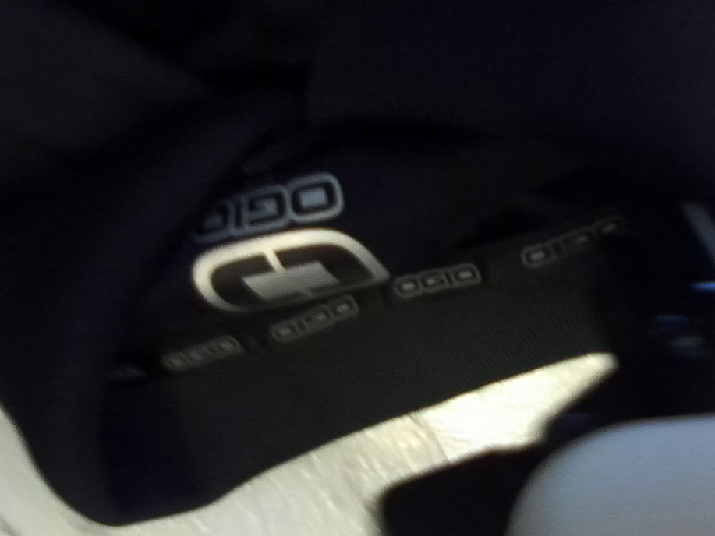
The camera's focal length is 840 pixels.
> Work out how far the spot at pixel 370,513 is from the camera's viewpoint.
It's roughly 26.2 centimeters from the lens.
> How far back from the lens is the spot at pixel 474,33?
Roughly 14.3 centimeters.
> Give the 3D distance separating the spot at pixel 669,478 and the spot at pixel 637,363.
approx 3.7 centimeters
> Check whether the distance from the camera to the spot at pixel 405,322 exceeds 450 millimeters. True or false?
False.
